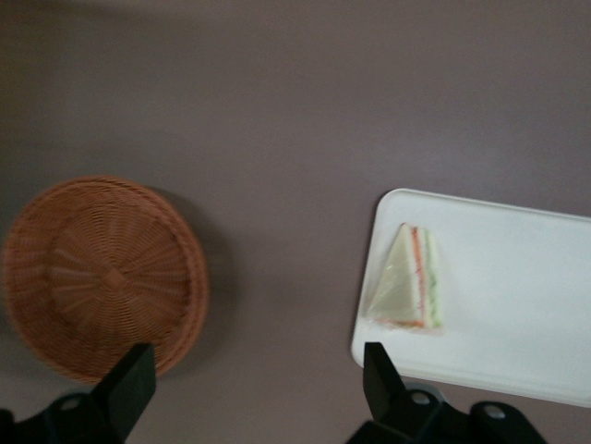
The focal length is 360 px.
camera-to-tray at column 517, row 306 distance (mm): 503
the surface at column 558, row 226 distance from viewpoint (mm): 489
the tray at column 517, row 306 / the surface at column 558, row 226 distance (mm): 124
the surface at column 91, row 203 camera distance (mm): 500
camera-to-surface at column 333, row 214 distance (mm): 506
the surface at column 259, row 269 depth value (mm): 520
